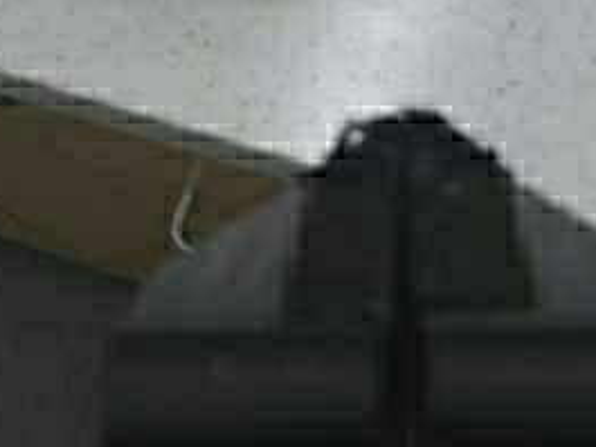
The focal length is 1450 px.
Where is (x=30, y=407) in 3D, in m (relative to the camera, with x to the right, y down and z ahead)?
(-0.233, 0.161, 1.328)

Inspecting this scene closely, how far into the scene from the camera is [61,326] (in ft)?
4.386

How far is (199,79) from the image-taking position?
38.6cm

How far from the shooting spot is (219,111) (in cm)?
38.4

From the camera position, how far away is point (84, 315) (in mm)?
1334

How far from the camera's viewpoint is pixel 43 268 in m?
1.351

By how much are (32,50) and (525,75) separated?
133 mm

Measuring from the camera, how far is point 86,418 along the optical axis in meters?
1.307

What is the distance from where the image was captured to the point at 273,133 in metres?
0.379

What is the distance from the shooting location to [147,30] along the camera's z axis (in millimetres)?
391

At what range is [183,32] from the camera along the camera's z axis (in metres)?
0.389

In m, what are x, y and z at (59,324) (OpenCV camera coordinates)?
(-0.211, 0.089, 1.338)

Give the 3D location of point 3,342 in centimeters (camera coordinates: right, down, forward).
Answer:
(-26.1, 10.5, 134.6)
